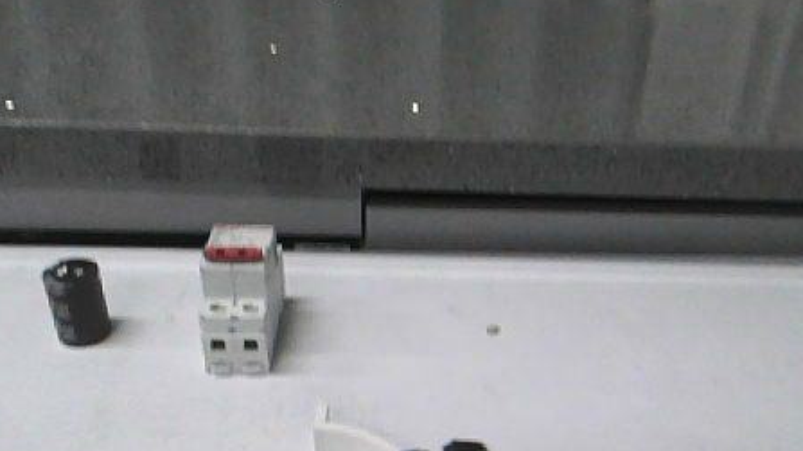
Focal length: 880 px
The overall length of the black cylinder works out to 5.0 centimetres.
